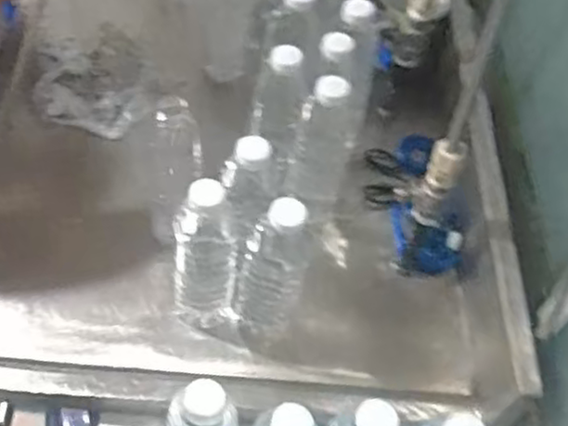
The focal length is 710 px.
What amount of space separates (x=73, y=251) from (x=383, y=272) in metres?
0.381

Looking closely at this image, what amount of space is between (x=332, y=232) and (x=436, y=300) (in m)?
0.148

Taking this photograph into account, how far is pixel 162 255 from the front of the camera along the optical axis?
0.829 meters

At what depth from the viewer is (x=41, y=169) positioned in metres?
0.899

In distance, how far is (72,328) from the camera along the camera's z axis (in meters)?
0.771

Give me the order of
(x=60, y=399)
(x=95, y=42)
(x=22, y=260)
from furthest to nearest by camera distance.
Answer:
(x=95, y=42) → (x=22, y=260) → (x=60, y=399)

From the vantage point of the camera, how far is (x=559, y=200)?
1.147m

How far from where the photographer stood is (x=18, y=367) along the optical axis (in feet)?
2.388

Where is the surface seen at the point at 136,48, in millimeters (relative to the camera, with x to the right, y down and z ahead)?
(-213, -237, 1025)

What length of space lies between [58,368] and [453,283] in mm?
458

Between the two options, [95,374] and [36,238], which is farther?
[36,238]

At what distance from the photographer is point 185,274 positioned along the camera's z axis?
72.0 centimetres

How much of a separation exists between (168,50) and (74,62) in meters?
0.135

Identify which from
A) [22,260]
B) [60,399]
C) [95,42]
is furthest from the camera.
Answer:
[95,42]

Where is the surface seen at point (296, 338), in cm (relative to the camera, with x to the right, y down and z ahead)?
(1.4, 14.2, 80.6)

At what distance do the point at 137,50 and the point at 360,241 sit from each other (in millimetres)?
425

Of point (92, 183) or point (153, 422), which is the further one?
point (92, 183)

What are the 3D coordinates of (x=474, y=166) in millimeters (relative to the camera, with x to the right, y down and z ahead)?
(203, -49, 798)

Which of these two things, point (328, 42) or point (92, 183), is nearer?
point (328, 42)

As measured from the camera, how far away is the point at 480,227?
0.808 meters

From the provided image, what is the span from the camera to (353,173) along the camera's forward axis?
3.140 ft

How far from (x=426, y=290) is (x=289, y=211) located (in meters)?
0.293

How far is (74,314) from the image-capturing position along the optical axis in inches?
31.30
